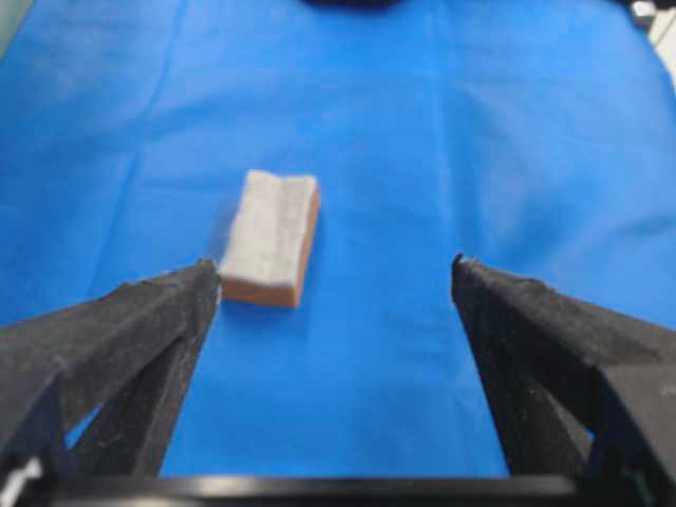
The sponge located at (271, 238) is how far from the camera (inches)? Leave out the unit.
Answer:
18.9
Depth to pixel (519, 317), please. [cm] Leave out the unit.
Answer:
12.0
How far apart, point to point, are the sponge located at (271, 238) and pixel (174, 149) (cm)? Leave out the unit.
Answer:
15.6
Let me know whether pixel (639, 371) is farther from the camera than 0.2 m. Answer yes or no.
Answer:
no
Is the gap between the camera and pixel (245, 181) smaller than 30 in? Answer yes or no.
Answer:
yes
